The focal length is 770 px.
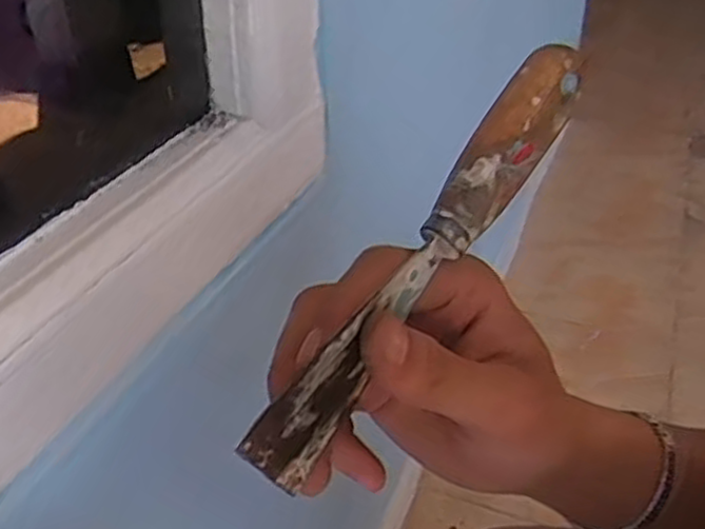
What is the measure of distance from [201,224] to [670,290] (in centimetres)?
121.1

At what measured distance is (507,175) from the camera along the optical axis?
0.249m

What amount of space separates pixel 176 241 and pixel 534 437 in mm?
144

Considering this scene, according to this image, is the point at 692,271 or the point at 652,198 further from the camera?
the point at 652,198

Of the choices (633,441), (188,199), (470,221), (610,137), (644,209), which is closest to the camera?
(470,221)

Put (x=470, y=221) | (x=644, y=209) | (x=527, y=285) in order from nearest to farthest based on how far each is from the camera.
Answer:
(x=470, y=221) → (x=527, y=285) → (x=644, y=209)

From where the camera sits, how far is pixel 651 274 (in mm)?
1379

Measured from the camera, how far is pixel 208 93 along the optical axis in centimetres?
33.5

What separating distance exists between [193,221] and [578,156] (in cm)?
150.6

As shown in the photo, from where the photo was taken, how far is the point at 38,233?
25.5cm

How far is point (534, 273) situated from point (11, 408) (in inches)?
46.92

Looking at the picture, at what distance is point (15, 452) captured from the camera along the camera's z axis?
22.3 cm

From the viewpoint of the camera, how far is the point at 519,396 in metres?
0.254

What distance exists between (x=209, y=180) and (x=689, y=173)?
63.15 inches

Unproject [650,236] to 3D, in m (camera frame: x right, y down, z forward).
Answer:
(0.557, -0.052, 1.464)

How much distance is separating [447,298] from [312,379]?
6.2cm

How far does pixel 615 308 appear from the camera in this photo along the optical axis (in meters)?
1.292

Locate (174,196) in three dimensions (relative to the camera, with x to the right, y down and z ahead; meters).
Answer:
(-0.068, -0.026, 0.290)

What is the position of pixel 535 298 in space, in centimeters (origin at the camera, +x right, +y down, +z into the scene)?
(30.4, 5.7, 129.1)

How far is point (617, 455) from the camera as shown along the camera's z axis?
12.69 inches

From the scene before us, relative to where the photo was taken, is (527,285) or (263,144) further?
(527,285)

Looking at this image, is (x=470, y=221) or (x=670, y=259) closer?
(x=470, y=221)

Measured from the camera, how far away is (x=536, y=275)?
52.56 inches
